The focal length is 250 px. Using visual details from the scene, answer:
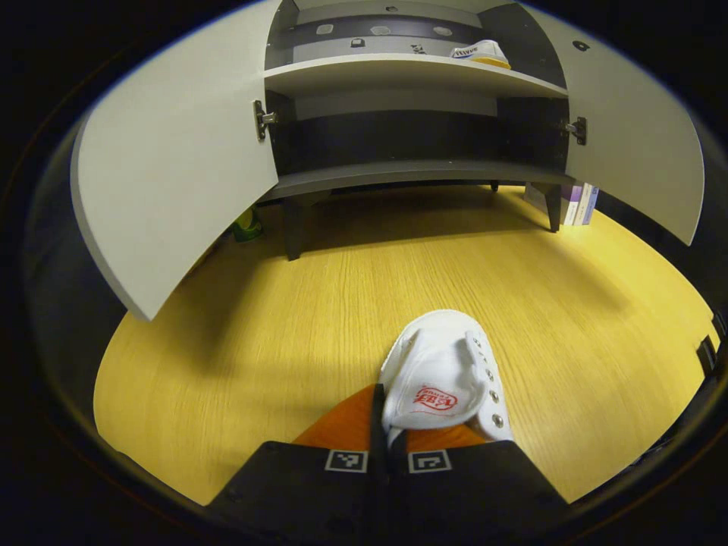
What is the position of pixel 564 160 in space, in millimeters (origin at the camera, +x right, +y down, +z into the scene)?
(322, -215, 252)

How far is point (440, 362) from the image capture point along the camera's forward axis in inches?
5.39

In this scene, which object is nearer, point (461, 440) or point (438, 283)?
point (461, 440)

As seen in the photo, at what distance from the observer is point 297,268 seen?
350 mm

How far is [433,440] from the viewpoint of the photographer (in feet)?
0.254

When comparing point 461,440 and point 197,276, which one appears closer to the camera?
point 461,440

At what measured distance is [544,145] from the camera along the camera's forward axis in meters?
0.290

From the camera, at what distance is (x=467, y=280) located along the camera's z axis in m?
0.280

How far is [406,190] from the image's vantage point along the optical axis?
58.1 cm

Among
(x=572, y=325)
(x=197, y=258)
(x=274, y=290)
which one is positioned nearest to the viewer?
(x=197, y=258)

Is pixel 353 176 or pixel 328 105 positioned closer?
pixel 353 176

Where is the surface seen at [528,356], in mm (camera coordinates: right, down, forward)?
(154, 91, 178)

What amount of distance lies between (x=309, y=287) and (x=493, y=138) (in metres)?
0.573

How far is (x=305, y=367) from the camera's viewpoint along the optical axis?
0.686 ft

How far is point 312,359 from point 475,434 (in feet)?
0.561

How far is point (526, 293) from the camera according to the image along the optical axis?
24.4 cm

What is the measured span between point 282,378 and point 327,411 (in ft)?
0.191

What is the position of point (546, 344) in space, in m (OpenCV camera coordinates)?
(0.181, 0.083, 0.183)

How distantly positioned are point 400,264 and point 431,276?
50 millimetres

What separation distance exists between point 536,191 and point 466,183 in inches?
7.99

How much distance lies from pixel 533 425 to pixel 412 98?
65.9cm

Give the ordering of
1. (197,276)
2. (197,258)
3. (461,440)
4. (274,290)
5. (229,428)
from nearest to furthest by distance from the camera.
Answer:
(461,440) < (197,258) < (229,428) < (274,290) < (197,276)

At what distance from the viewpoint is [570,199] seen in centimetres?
32.6
